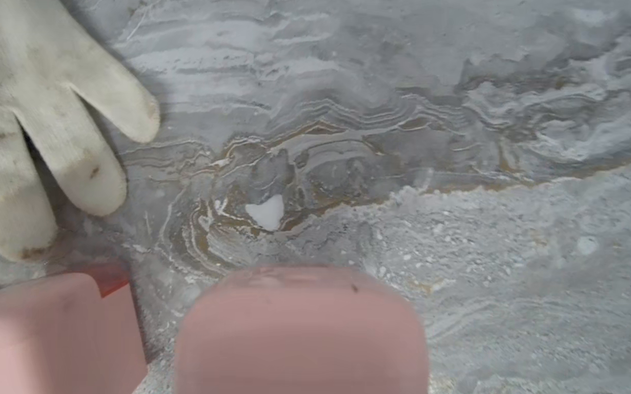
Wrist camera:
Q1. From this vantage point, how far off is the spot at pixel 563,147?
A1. 198mm

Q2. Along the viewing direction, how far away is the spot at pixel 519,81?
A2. 196mm

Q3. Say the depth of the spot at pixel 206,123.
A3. 188mm

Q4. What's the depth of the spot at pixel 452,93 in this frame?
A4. 195mm

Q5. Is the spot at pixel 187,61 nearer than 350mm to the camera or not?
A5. Yes

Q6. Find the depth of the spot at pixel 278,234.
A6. 190mm

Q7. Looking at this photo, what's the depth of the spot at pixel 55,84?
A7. 169mm

